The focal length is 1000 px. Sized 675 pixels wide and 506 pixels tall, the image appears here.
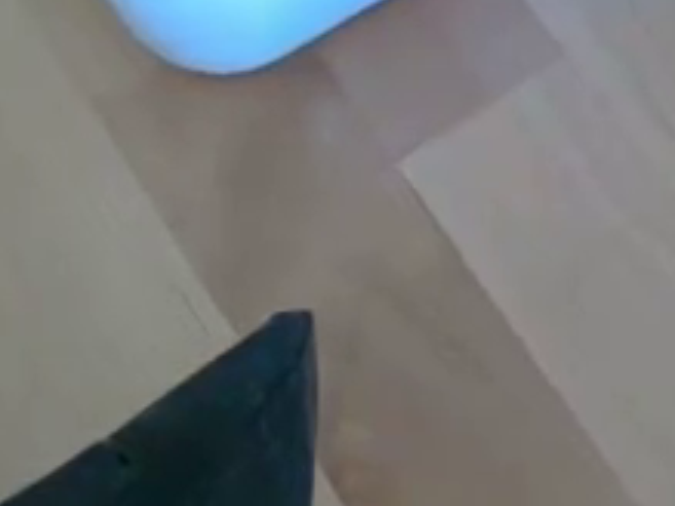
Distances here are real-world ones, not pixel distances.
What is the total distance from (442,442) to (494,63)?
8.2 centimetres

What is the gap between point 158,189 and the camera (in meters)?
0.211

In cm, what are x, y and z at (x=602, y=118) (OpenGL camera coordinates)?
(5.8, 2.9, -21.3)

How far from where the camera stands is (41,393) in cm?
20.1

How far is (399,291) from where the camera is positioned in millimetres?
204

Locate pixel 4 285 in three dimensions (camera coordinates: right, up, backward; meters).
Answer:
(-0.066, -0.006, -0.207)

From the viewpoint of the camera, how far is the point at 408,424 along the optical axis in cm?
19.8

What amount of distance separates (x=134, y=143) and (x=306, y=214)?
4.0cm

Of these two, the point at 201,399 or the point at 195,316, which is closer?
the point at 201,399

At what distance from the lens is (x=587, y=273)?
0.204 m

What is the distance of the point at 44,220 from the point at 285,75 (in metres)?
0.058

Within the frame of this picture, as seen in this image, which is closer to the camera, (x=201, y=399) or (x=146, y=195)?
(x=201, y=399)

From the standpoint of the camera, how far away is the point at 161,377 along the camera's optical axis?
0.661ft

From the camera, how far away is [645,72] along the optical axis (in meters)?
0.215

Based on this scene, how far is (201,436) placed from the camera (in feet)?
0.253

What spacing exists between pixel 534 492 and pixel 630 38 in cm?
10.1

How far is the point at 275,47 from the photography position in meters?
0.209

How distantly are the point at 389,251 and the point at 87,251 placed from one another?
2.42 inches

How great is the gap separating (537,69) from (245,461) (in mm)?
158

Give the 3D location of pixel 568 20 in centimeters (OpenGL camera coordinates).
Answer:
(5.2, 5.2, -21.9)
